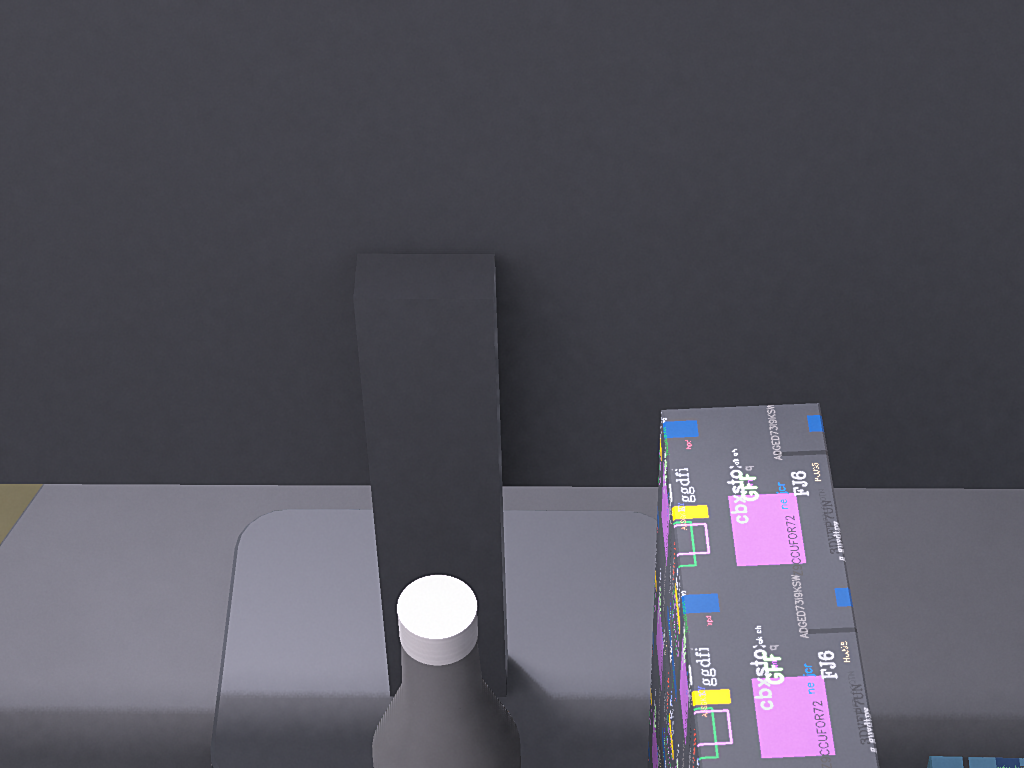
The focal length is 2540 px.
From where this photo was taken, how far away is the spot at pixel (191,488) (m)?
1.299
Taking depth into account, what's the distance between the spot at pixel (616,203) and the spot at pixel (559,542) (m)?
0.305
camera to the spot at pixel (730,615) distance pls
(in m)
0.856
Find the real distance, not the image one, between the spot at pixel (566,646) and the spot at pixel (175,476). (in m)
0.216
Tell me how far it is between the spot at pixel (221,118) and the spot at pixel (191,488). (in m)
0.373
